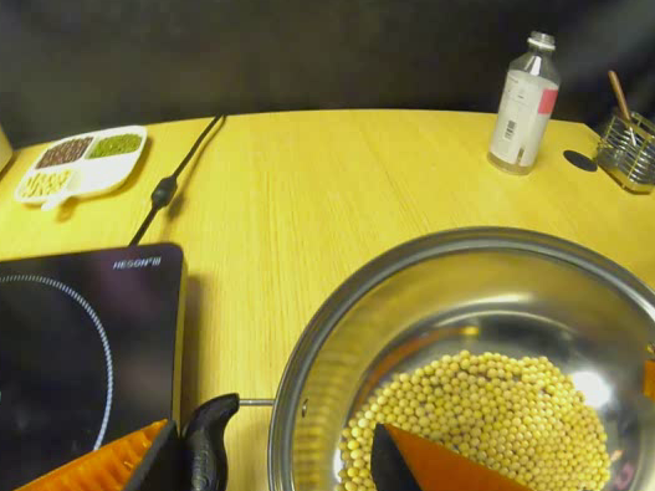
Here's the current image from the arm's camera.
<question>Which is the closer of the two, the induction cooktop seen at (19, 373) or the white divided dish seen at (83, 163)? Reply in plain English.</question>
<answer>The induction cooktop.</answer>
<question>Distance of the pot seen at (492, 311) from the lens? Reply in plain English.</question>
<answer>It's 23 centimetres away.</answer>
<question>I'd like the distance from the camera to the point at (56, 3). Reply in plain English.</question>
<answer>That's 30 centimetres.</answer>
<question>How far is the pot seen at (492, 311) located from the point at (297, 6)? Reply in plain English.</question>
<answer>About 41 centimetres apart.</answer>
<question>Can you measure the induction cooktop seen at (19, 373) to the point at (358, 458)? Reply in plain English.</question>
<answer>Straight line: 19 centimetres.</answer>
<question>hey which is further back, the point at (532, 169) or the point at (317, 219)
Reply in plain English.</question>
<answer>The more distant is the point at (532, 169).</answer>
